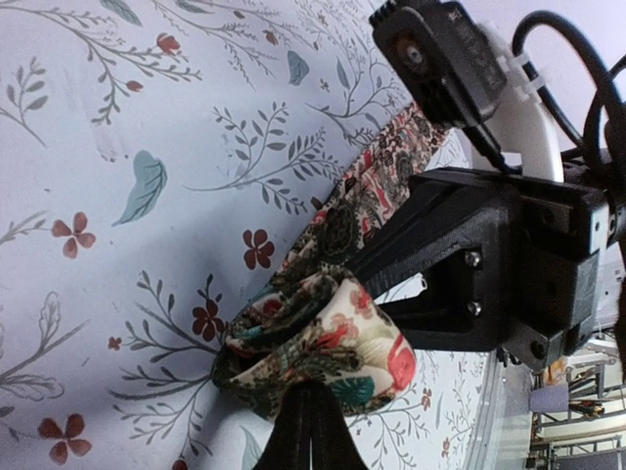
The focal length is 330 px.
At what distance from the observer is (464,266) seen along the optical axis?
0.372ft

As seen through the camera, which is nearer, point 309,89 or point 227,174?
point 227,174

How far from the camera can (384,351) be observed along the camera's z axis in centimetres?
8.3

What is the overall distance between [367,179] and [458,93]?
0.098 metres

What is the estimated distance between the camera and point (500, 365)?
1.325 ft

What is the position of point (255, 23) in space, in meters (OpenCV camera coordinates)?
(-0.031, -0.119, 0.166)

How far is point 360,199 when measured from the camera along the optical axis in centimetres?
18.1

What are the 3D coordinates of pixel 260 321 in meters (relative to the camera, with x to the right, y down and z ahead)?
(-0.015, 0.028, 0.098)

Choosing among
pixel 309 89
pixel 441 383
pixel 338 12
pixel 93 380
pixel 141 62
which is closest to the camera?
pixel 93 380

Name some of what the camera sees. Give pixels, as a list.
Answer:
- tie (323, 343)

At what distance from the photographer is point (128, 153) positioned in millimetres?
94

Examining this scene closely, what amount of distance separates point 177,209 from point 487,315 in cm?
11.8

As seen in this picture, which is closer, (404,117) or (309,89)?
(309,89)

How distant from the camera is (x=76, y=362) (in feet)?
0.220

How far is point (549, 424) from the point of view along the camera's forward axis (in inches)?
127.96

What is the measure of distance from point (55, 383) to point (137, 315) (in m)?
0.031

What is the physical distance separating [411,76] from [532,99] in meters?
0.048

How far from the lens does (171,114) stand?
111 millimetres
